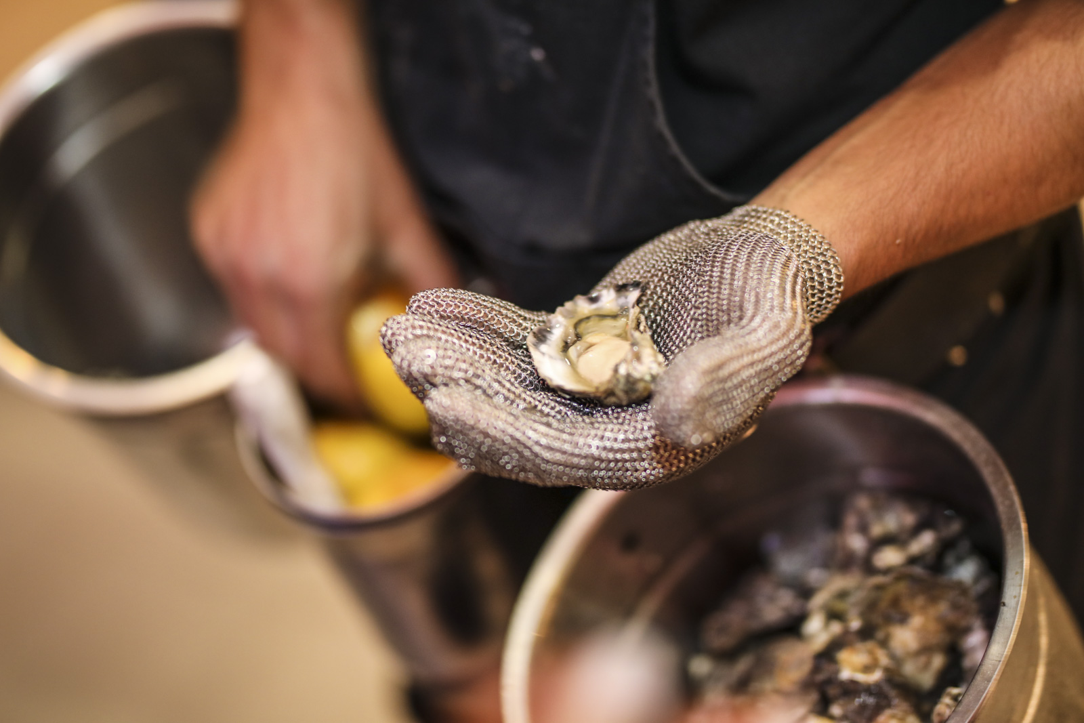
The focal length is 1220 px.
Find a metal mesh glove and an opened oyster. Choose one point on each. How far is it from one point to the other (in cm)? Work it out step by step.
Metal mesh glove: pixel (692, 320), depth ~ 52.9 cm
Opened oyster: pixel (599, 347), depth ~ 51.5 cm
Difference in the image plane ~ 4.3 cm
Depth difference = 52.9 - 51.5 = 1.4 cm
Total distance = sqrt(difference in the image plane**2 + depth difference**2) = sqrt(4.3**2 + 1.4**2) = 4.5 cm
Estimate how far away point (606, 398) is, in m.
0.509
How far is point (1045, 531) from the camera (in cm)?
78.5
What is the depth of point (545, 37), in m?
0.724
